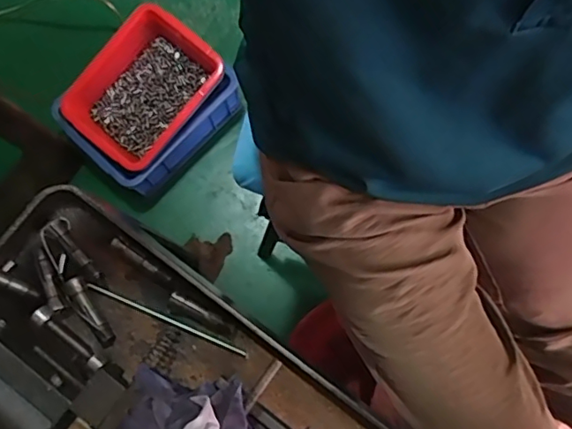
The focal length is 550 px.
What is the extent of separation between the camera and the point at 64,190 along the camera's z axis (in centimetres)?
60.4

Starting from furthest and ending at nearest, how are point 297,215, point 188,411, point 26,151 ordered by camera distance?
1. point 26,151
2. point 297,215
3. point 188,411

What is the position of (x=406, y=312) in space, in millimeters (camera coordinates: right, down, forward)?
(97, 79, 439)

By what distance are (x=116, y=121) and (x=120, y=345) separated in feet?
2.521

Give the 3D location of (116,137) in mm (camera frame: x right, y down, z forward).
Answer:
(-387, -177, 1248)

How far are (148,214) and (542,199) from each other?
1.012 meters

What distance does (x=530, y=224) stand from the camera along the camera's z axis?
19.73 inches

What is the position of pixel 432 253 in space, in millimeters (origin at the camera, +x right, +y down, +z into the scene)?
(121, 32, 450)

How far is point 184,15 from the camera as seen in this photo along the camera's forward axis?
1.413 metres

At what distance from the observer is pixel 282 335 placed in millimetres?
1239

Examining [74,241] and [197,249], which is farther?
[197,249]

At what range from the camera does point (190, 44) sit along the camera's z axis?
1.243 meters

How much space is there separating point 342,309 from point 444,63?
24.8 centimetres

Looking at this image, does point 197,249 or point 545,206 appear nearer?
point 545,206

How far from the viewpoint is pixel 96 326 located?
0.579 metres

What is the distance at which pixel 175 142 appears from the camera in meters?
1.199

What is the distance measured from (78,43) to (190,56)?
0.441m

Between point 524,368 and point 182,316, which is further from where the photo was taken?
point 182,316

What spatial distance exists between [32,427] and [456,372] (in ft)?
1.113

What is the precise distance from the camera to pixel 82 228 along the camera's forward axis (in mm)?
619

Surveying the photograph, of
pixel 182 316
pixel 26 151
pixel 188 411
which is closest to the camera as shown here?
pixel 188 411

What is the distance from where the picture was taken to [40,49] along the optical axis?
148.0 cm

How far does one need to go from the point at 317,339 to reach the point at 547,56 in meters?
0.680
